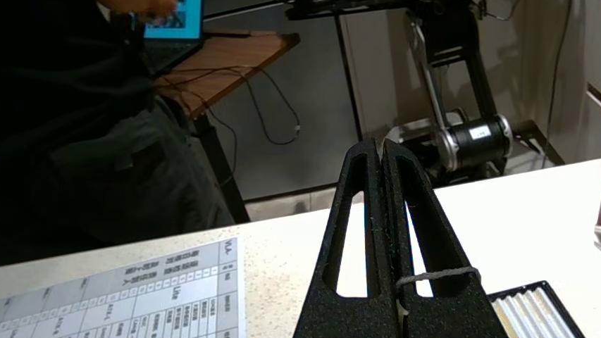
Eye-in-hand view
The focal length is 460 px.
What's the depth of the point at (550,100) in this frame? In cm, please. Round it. 152
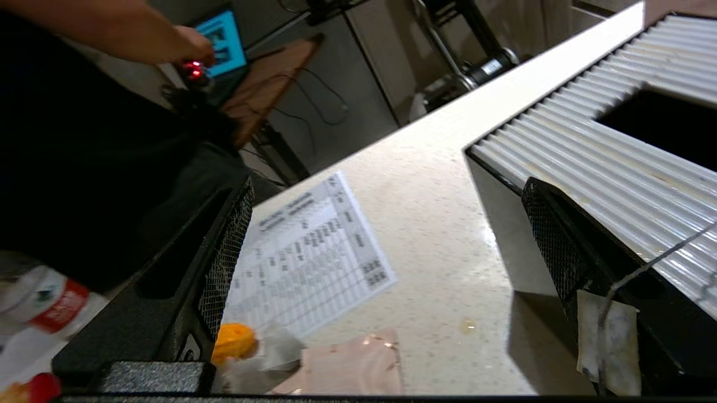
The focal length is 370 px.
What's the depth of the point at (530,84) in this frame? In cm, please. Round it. 44
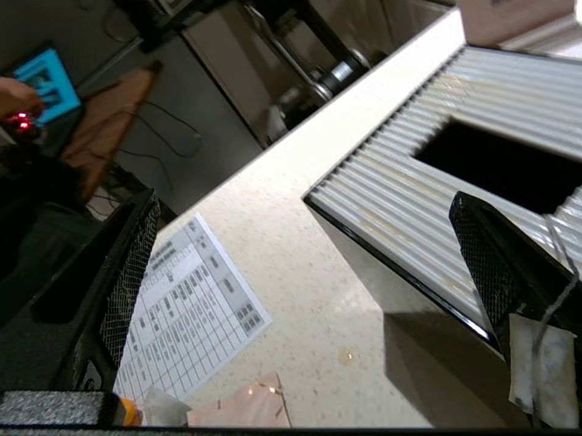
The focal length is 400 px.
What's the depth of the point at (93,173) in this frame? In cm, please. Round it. 85
